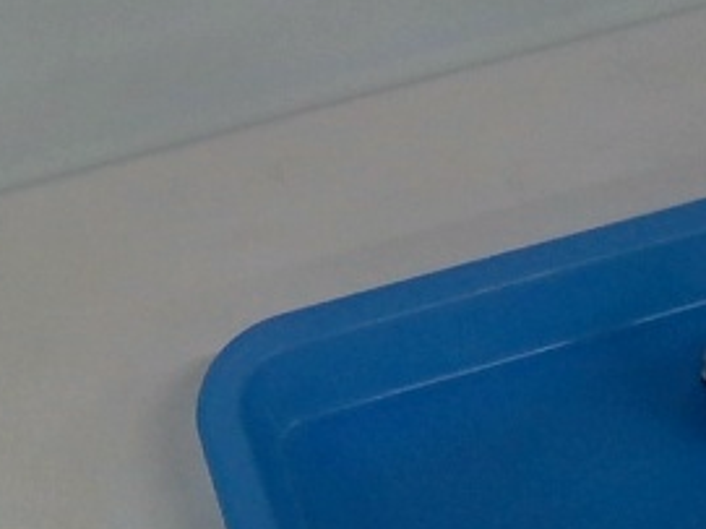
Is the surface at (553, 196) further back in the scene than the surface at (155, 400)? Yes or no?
Yes.

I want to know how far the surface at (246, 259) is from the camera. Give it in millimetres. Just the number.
409

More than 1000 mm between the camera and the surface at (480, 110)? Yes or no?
No.

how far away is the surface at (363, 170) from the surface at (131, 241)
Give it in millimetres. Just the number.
100

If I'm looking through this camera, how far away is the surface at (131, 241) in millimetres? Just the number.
417

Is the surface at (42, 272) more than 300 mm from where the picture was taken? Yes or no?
Yes.

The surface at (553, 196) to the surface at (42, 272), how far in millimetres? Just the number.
205

